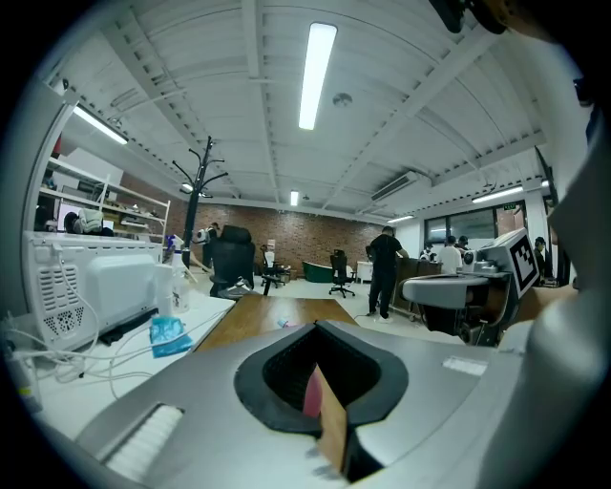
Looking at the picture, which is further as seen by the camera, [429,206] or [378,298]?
[429,206]

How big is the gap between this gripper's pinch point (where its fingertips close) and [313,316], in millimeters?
619

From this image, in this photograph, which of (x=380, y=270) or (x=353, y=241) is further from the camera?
(x=353, y=241)

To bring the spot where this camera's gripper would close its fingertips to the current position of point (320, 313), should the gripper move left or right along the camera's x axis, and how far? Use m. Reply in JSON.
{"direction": "right", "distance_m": 0.056}

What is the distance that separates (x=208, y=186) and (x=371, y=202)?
4.925m

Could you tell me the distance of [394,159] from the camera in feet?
6.989

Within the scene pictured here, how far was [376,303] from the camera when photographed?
223.4cm

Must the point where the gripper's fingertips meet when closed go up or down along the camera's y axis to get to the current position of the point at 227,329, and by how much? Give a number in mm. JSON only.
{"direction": "down", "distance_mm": 247}

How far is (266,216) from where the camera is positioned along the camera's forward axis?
4.434 meters

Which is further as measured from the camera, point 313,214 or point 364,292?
point 313,214

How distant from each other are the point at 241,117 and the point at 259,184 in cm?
232.2

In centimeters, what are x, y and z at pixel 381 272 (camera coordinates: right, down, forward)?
(116.5, 42.0, 212.0)

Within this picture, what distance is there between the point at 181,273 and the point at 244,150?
2.804m

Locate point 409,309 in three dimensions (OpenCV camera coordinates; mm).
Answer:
(1695, 1069, 2009)

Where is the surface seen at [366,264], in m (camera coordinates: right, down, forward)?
(1.930, 0.593, 4.558)

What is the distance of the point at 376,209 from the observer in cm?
417.2

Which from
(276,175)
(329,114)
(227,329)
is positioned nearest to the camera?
(227,329)

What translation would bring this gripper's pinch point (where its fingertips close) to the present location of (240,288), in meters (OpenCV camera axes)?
(-0.654, 0.355, 1.163)

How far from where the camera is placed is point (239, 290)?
1.253 m

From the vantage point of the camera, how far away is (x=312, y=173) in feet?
10.031

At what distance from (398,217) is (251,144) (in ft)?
15.855

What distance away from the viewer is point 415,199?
310.6 cm

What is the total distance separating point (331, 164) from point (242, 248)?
7.805 ft

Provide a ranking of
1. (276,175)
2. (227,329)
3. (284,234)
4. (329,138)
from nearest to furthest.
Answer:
(227,329)
(329,138)
(276,175)
(284,234)

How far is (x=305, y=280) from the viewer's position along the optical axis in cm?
437.6

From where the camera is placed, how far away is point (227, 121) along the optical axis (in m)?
1.589

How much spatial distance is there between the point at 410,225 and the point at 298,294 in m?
4.226
